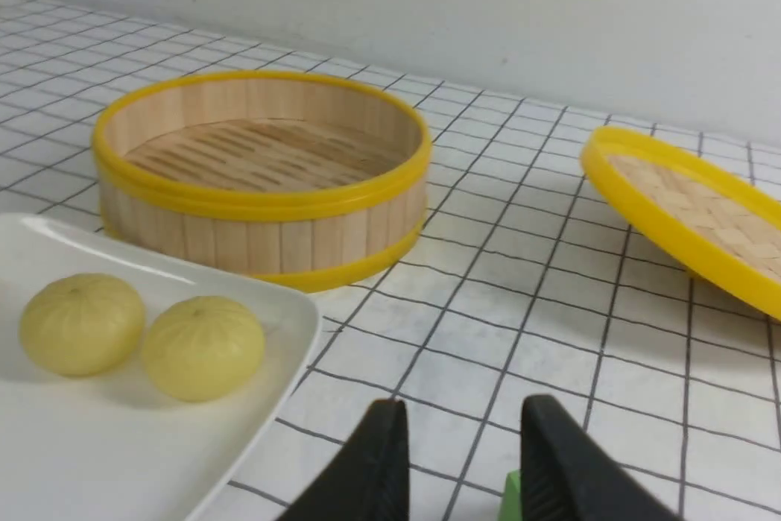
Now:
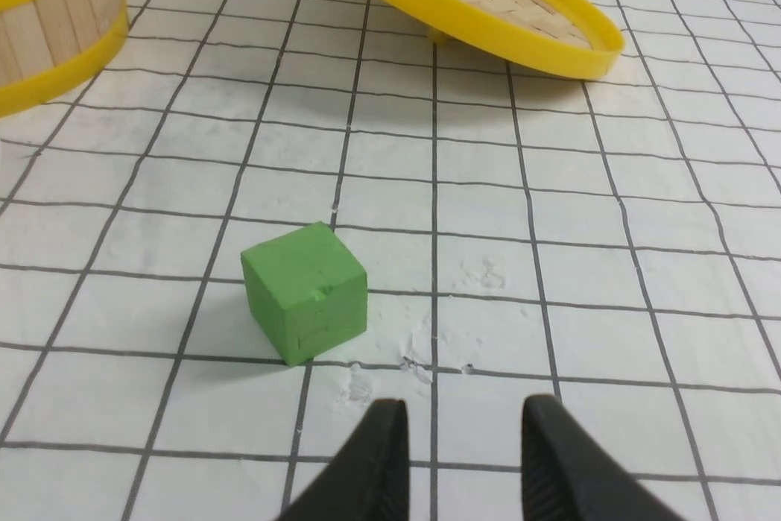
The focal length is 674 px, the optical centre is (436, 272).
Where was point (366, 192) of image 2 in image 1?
[615, 422]
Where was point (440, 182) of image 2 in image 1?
[691, 427]
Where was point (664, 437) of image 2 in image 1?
out of view
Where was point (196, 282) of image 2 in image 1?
[452, 482]
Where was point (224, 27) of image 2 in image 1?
[500, 238]
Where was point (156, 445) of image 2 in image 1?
out of view
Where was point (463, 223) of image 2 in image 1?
[714, 478]
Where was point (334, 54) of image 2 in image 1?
[594, 275]
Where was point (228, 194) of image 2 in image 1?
[488, 397]
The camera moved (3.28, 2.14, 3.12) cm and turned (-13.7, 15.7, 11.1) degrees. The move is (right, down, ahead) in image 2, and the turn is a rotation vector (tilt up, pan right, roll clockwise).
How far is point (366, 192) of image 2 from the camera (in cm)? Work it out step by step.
Match in image 1: (615, 422)
Lens distortion: small
With the camera's turn undone = (615, 422) rotated by (13.7, -15.7, -11.1) degrees = (434, 238)
Disparity in x = 434 - 366 = 68 px
Pixels from centre = 434 - 436 = -2 px
Depth = (focal length * move right - pixels from centre * move ahead) / disparity = (674 * 3.28 - (-2) * 3.12) / 68 = (2210.72 - (-6.24)) / 68 = 2216.96 / 68 = 32.6 cm
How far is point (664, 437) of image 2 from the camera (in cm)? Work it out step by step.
Match in image 1: out of view, so can't triangulate
Depth: about 24.8 cm
